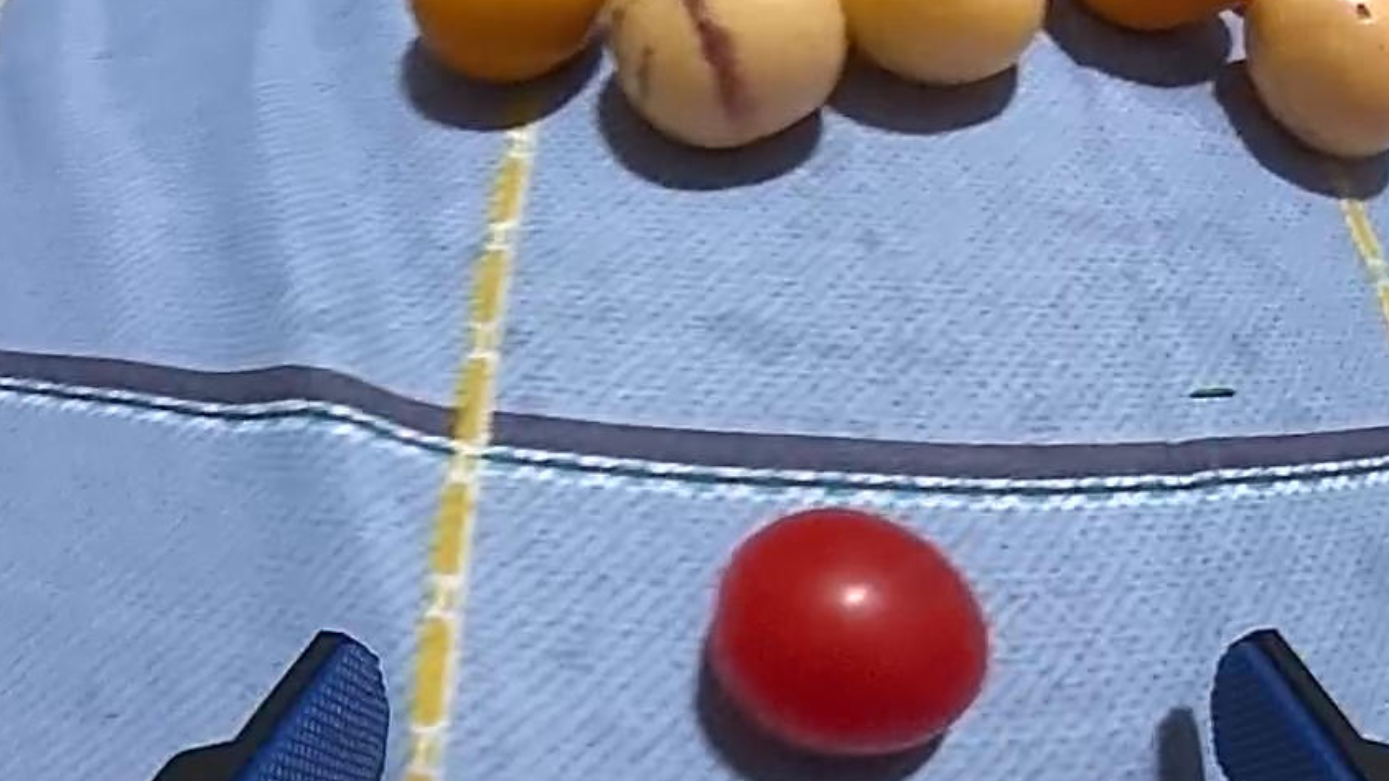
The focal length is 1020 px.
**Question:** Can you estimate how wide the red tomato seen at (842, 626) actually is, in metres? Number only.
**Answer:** 0.03

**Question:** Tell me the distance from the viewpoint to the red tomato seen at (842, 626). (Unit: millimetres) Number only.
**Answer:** 101

